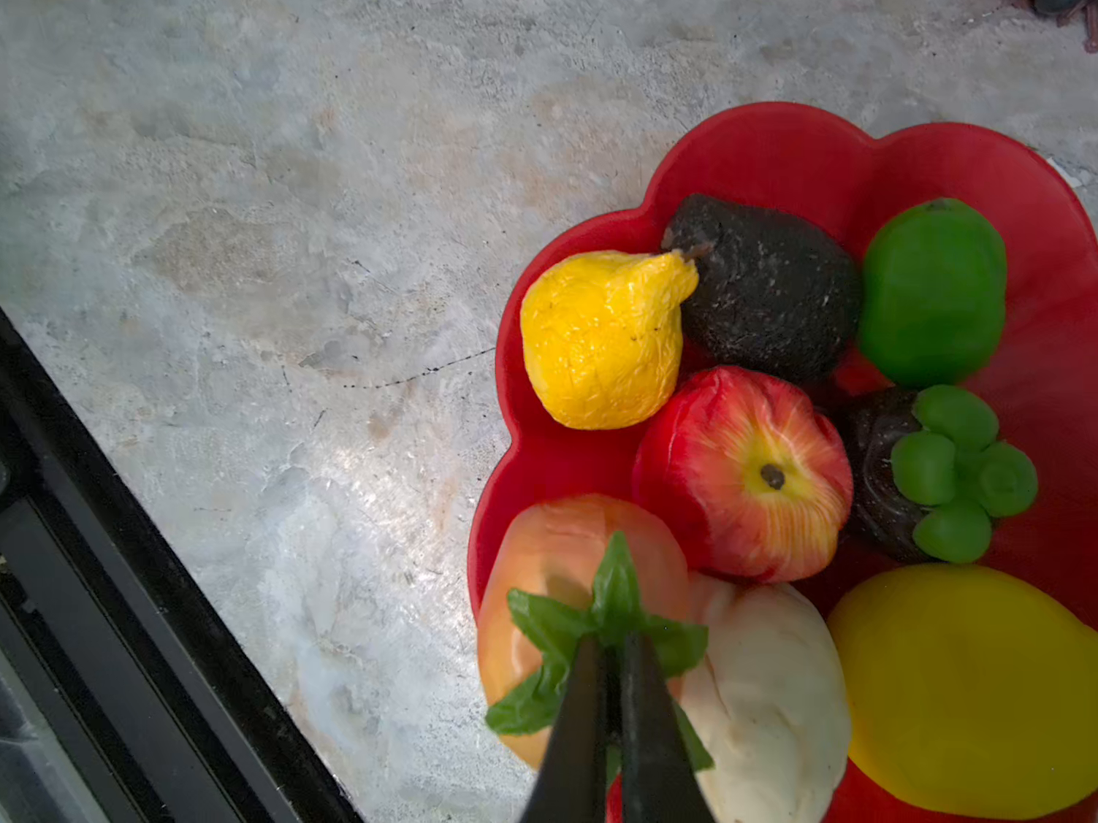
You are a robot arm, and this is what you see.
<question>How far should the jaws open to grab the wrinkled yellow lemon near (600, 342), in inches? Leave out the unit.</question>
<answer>1.9</answer>
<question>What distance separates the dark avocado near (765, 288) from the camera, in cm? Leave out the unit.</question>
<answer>15.8</answer>
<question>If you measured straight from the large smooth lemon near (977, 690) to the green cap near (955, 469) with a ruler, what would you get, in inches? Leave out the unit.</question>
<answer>2.2</answer>
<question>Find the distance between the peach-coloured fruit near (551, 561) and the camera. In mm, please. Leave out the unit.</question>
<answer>107</answer>
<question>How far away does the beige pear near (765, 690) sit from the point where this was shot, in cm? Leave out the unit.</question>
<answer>13.5</answer>
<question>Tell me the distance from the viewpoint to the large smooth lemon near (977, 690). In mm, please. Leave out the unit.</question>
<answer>138</answer>
